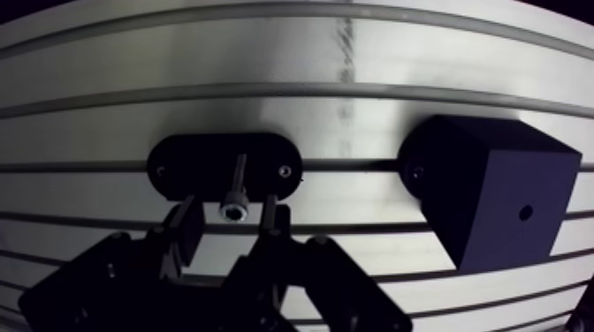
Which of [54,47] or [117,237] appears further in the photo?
[54,47]

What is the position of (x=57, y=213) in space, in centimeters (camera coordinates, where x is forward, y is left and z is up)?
(24.0, 20.4, -3.3)

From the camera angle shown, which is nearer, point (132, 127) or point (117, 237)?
point (117, 237)

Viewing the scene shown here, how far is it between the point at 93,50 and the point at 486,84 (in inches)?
10.56

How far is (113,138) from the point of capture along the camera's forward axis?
0.21m

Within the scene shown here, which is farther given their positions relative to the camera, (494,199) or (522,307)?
(522,307)

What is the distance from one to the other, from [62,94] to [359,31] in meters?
0.21

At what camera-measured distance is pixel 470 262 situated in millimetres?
170

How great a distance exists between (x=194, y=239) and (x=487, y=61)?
8.34 inches

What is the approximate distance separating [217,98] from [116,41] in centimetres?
8.1

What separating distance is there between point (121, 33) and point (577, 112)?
35.6 cm

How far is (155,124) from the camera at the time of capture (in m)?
0.21

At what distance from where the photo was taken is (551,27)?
0.18 meters

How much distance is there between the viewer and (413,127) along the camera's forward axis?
0.697 ft

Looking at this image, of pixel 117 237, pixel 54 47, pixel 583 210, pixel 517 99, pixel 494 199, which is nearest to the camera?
pixel 117 237

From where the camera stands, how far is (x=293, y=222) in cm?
24.0

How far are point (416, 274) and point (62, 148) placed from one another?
30.7 cm

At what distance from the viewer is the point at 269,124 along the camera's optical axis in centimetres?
21.2

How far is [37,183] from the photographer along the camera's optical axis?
229 millimetres

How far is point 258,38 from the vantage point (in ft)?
0.62

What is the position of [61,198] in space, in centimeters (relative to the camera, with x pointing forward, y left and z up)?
(23.4, 19.4, -1.9)

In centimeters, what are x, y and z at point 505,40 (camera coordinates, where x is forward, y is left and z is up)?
(18.6, -14.5, 9.3)

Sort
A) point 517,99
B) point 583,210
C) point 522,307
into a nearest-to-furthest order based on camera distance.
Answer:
point 517,99
point 583,210
point 522,307
